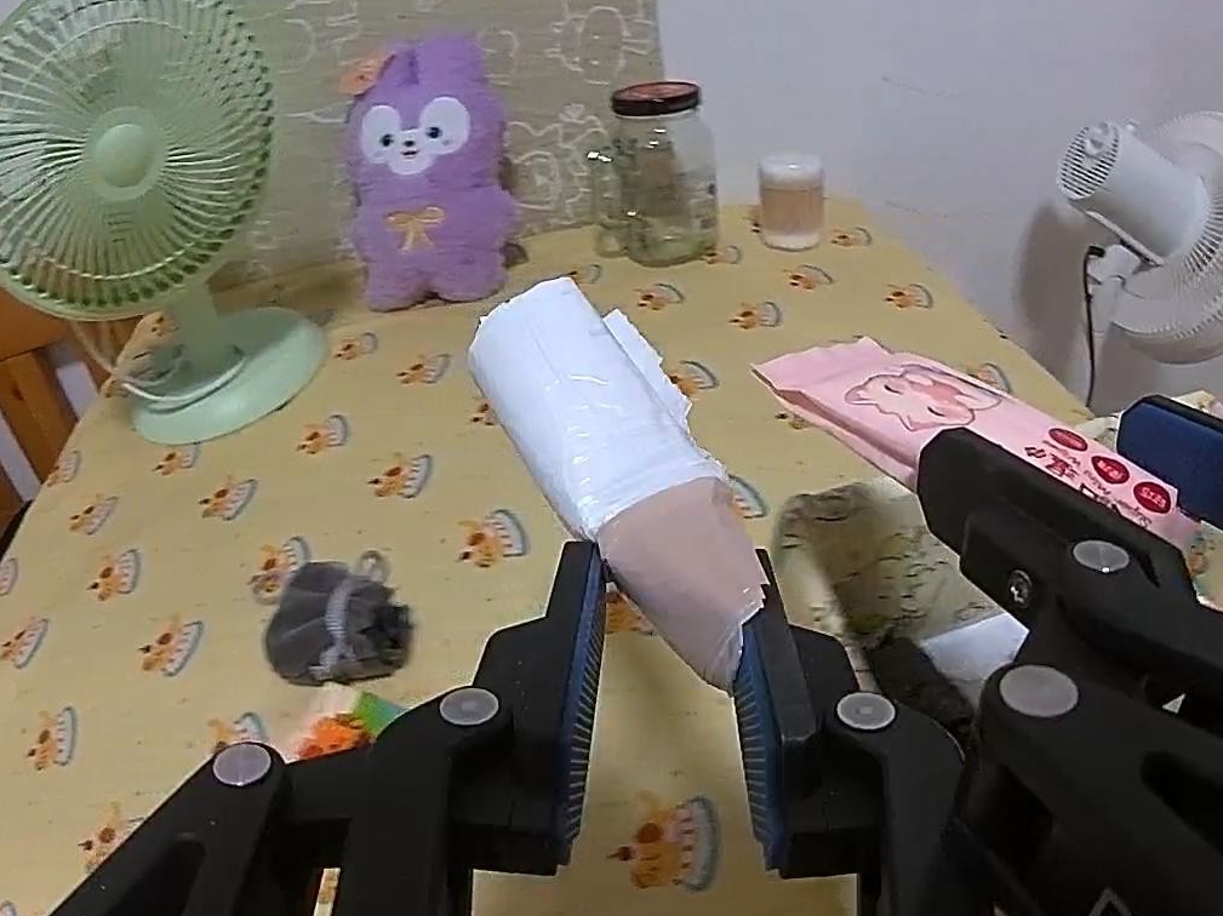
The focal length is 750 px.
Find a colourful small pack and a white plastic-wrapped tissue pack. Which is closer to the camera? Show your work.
Colourful small pack: at (353, 720), depth ≈ 24.5 cm
White plastic-wrapped tissue pack: at (589, 411), depth ≈ 13.4 cm
Depths: 13.4 < 24.5
Closer: white plastic-wrapped tissue pack
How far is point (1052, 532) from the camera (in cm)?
8.8
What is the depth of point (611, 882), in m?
0.209
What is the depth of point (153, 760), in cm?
24.2
